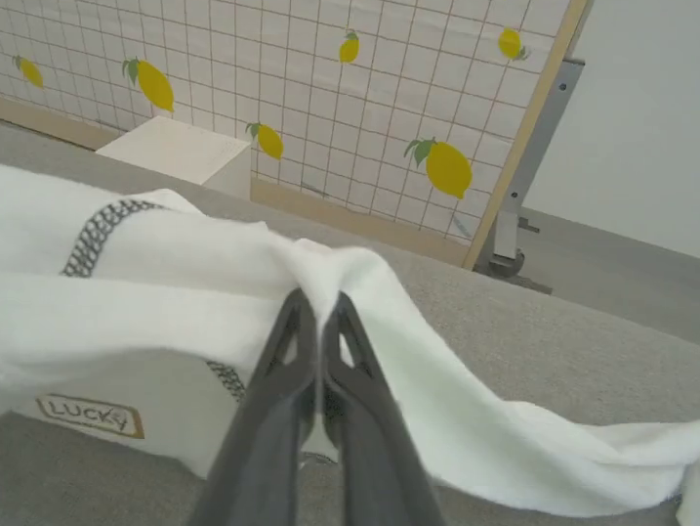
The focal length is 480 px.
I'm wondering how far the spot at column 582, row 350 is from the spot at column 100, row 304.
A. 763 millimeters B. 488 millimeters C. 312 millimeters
C.
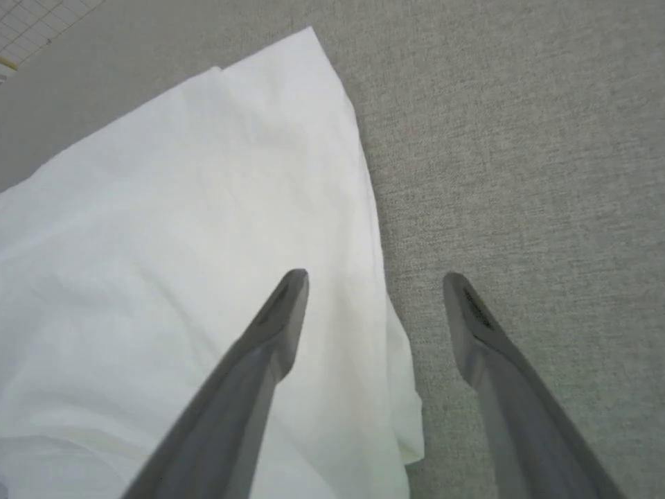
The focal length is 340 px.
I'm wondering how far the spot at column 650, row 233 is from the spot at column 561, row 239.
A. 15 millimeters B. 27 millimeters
B.
